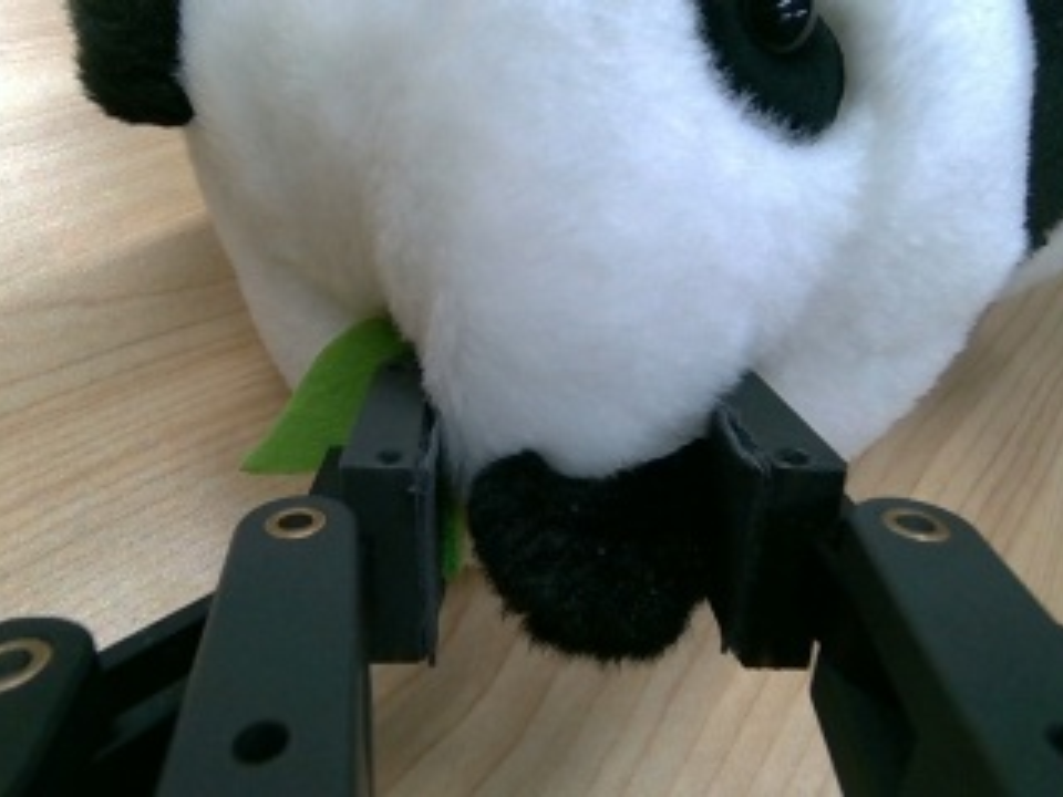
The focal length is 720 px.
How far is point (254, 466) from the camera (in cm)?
12.5
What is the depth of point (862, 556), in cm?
6.7
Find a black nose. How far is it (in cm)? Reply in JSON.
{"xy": [586, 566], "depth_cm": 8.0}
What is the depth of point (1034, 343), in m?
0.239
